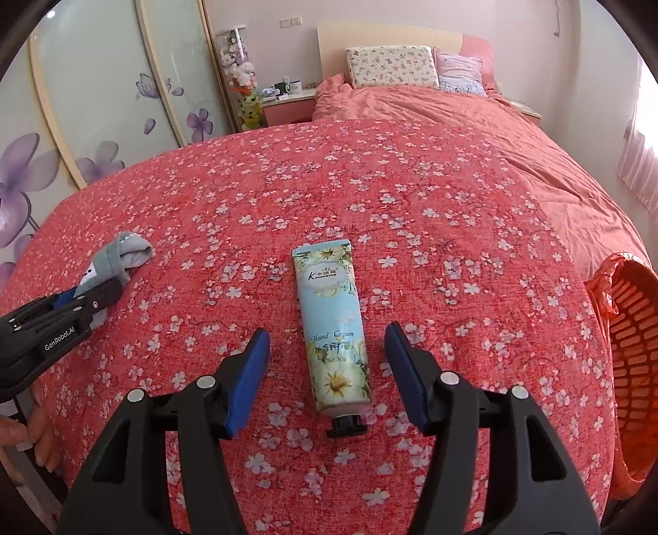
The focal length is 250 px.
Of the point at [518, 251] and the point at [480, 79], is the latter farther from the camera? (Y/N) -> Y
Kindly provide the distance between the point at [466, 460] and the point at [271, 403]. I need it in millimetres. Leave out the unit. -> 91
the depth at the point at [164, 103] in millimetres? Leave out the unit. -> 1042
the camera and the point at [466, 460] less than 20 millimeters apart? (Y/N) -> N
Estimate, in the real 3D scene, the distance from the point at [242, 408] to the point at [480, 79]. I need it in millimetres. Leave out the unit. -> 2361
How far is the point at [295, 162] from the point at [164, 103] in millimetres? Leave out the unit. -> 1527
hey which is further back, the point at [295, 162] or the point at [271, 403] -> point at [295, 162]
